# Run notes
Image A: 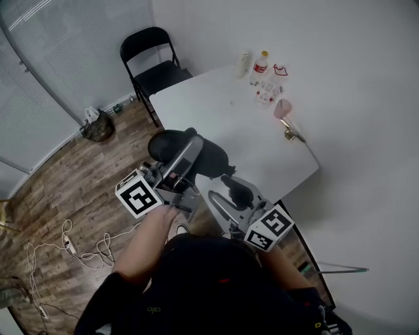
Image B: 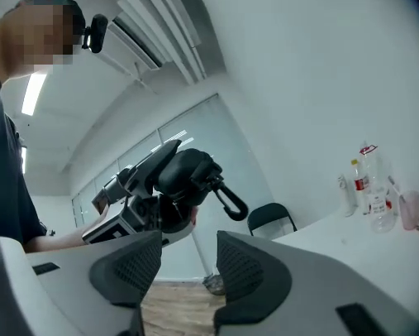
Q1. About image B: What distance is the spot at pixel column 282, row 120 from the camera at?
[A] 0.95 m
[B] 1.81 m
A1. A

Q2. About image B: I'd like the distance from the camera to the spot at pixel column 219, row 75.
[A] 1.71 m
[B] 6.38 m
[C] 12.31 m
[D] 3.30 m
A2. A

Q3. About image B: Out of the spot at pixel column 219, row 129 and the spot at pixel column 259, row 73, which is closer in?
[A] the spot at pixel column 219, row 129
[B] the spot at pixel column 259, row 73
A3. B

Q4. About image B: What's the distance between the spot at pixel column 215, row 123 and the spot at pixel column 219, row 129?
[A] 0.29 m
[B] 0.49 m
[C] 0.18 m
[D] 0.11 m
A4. D

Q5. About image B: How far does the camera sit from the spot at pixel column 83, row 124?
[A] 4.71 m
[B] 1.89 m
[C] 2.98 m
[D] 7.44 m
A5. B

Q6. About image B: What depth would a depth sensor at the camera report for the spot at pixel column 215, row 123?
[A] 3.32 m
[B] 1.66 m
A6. B

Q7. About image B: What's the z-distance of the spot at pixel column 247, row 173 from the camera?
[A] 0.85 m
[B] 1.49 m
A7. B

